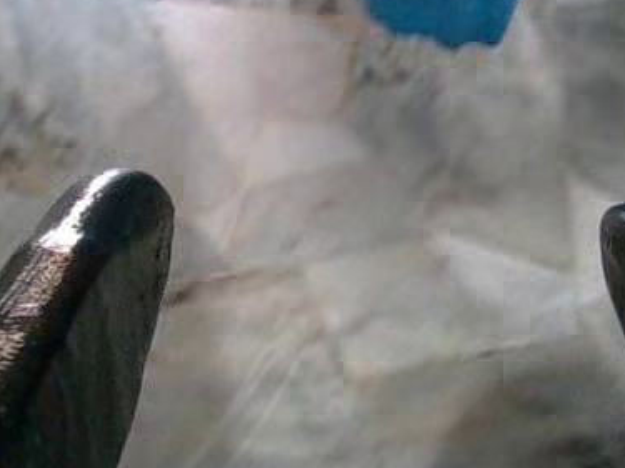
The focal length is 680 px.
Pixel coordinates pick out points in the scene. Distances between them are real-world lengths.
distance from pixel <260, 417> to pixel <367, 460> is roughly 12 cm
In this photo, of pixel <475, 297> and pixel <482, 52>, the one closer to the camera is pixel <475, 297>.
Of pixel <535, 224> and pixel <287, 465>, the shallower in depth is pixel <287, 465>.
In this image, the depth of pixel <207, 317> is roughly 77 cm.
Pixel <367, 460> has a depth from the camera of 70 cm.
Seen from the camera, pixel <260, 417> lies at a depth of 72 cm.
